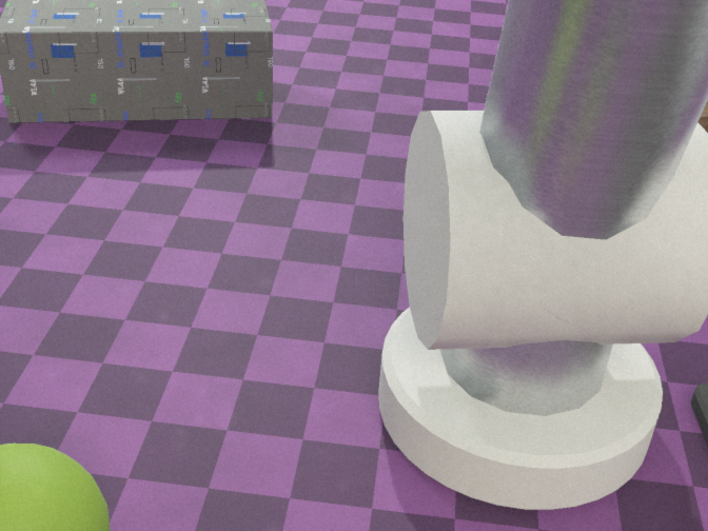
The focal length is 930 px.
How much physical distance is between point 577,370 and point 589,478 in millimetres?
49

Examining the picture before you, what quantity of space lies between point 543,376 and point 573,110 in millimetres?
140

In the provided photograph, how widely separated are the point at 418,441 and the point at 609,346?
0.099m

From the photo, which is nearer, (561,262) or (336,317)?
(561,262)

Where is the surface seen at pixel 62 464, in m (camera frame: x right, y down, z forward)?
(-0.112, 0.076, 0.359)

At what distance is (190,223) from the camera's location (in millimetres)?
618

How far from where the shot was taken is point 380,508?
428 millimetres

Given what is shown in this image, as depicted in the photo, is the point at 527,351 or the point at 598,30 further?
the point at 527,351

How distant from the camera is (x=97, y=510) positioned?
0.357 meters

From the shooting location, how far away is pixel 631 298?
383mm

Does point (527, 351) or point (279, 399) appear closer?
point (527, 351)

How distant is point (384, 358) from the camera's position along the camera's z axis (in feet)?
1.531

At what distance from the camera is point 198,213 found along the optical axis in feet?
2.064

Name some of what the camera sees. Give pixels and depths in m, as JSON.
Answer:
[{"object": "box", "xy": [135, 60], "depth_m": 0.708}]

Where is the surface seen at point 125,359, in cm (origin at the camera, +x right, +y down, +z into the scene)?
(-12.3, 5.1, 50.3)

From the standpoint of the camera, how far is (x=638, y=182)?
352 mm

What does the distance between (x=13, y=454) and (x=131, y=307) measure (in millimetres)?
193

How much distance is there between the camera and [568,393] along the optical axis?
0.430 meters
